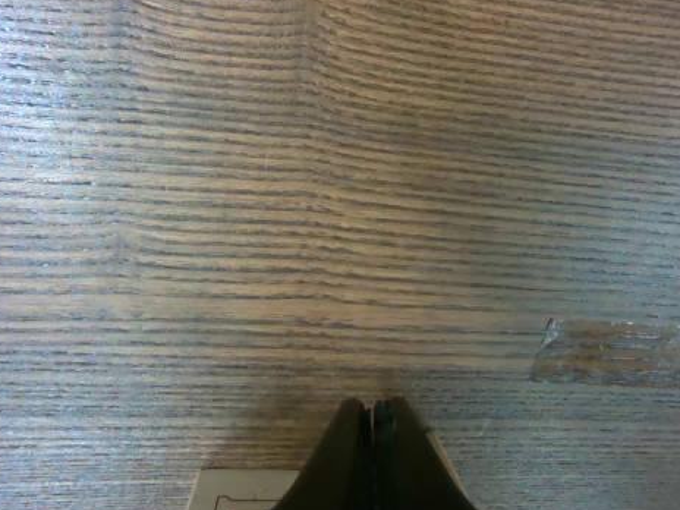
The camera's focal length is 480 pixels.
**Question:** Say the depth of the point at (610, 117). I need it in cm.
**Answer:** Roughly 11.0 centimeters.

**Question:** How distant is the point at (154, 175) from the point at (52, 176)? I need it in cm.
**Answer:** Roughly 2.1 centimeters.

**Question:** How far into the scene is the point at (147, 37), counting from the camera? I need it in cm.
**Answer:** Roughly 10.2 centimeters.

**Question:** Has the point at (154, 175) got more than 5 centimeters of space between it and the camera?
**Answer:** Yes.

